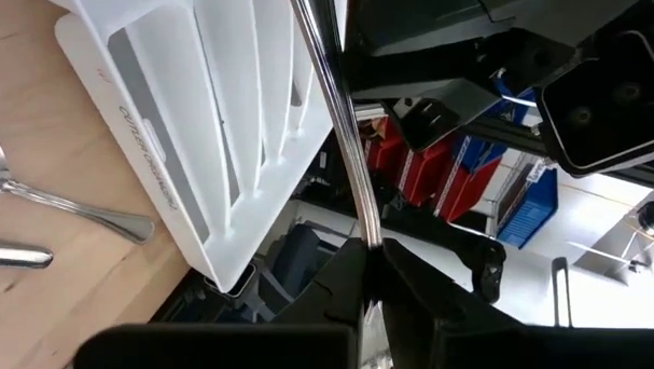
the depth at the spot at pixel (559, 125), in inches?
The depth is 6.1 in.
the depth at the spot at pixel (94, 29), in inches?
The depth is 5.5 in.
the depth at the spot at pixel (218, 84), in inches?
The depth is 11.7 in.
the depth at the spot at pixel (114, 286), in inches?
The depth is 10.4 in.
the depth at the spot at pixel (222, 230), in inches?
The depth is 14.5 in.
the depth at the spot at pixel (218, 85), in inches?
The depth is 11.7 in.
